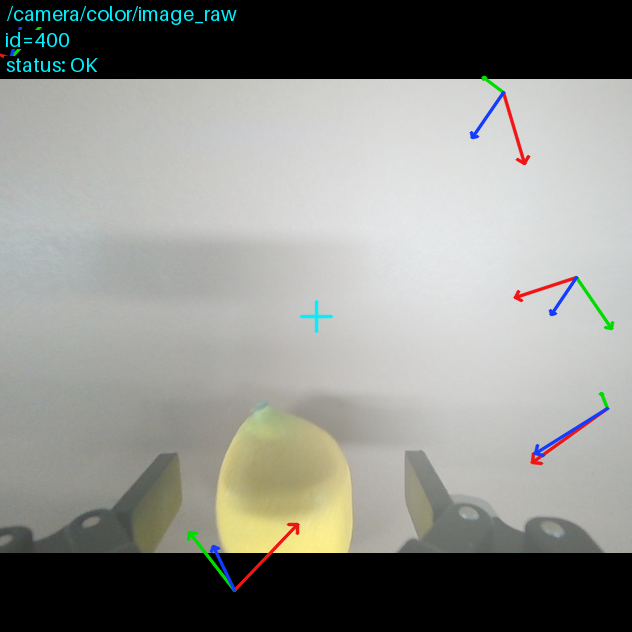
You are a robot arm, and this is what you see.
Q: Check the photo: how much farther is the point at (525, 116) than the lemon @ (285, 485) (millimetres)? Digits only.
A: 28
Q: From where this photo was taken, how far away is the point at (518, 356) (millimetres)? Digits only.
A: 197
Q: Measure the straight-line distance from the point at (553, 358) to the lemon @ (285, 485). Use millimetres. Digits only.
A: 150
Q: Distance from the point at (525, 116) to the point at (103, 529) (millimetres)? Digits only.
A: 230
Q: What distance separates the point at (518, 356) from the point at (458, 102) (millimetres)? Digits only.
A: 129
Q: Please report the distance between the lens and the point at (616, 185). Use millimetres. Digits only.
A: 183
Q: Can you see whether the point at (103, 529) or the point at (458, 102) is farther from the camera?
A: point at (458, 102)
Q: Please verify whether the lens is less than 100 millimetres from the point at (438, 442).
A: Nope
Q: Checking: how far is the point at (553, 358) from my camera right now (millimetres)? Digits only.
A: 197
